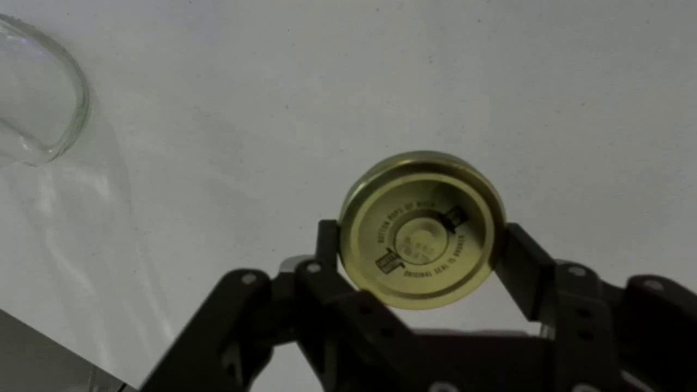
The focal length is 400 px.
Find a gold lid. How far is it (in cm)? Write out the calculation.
Location: (422, 219)
Edges: (340, 230), (502, 230)
Size in the image = 502 - 340 = 162 px
Real size ≈ 6.2 cm
Depth = focal length * real size / size in the image = 400 * 6.2 / 162 = 15.3 cm
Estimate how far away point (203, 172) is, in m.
0.279
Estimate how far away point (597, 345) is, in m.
0.084
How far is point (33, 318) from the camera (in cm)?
33.7
